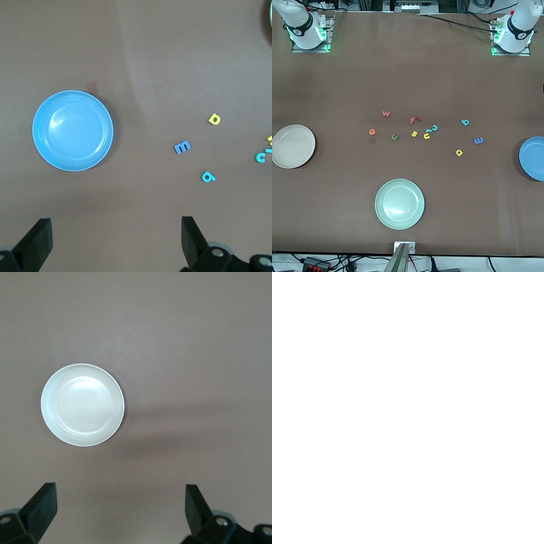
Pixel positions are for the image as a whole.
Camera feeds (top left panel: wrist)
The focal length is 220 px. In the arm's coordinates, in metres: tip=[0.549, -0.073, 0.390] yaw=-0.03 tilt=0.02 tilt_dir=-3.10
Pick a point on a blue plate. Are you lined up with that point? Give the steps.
Blue plate: at (72, 130)
Spot straight below the gripper: (130, 148)
Error right in the image: about -0.145 m
Error up in the image: about 0.051 m
Image right, in the arm's axes = (cos(yaw), sin(yaw)) = (cos(-0.03), sin(-0.03)) = (1.000, -0.030)
Image up, in the arm's axes = (-sin(yaw), cos(yaw)) = (0.030, 1.000)
Move = error right * image right + error up * image up = -0.145 * (1.000, -0.030) + 0.051 * (0.030, 1.000) = (-0.143, 0.055) m
New position = tip + move = (0.549, -0.073) + (-0.143, 0.055) = (0.406, -0.018) m
Distance to move = sqrt((-0.143)^2 + 0.055^2) = 0.153 m
Lined up (within 0.02 m)? 0.153 >= 0.02, so no
